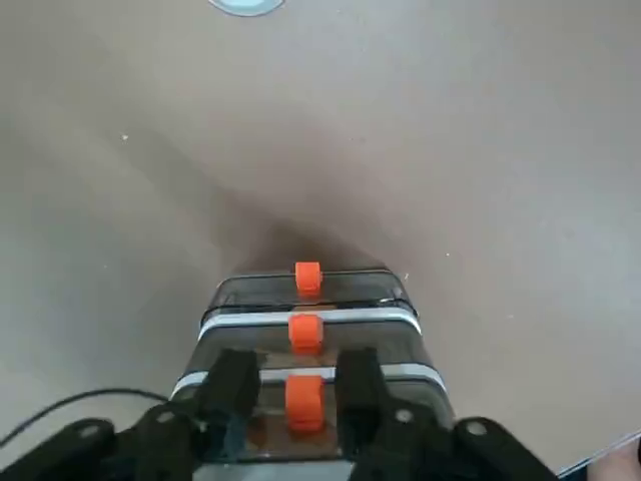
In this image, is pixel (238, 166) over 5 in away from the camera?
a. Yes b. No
a. Yes
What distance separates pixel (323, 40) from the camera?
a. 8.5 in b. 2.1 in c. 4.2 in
a. 8.5 in
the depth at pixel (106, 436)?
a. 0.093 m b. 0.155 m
a. 0.093 m
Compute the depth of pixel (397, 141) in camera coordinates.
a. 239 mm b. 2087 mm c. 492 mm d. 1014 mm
a. 239 mm
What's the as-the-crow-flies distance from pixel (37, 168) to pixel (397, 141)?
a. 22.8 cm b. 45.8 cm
a. 22.8 cm
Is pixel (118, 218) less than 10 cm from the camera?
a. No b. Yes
a. No
